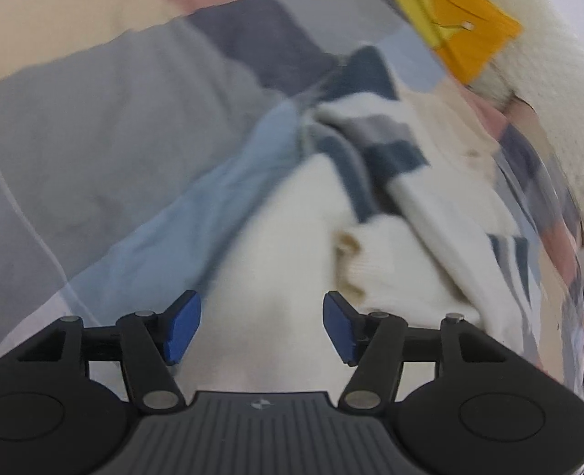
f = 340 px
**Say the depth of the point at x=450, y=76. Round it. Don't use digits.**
Seventy-eight centimetres

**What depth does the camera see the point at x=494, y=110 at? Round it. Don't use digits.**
Eighty-four centimetres

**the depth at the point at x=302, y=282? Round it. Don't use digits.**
Twenty-three centimetres

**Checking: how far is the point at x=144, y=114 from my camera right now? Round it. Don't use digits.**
Twenty-three centimetres

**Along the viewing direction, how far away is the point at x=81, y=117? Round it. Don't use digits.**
Twenty centimetres

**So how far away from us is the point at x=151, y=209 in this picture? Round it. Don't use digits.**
Twenty-one centimetres

